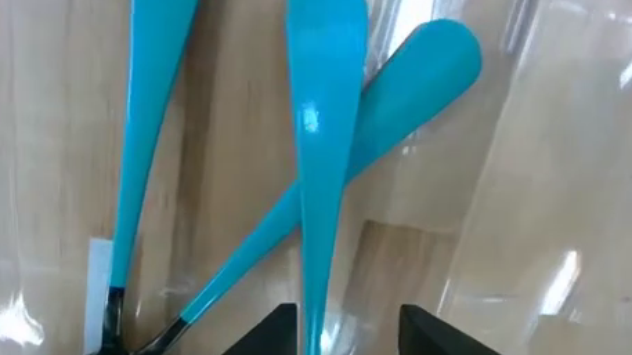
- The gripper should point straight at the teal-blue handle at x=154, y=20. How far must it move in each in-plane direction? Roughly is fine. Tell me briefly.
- Adjust 43 millimetres left and 68 millimetres up.
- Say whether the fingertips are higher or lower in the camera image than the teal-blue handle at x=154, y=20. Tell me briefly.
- The fingertips are lower in the camera image.
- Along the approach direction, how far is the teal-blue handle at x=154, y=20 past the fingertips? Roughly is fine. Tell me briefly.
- I'd say 7 millimetres.
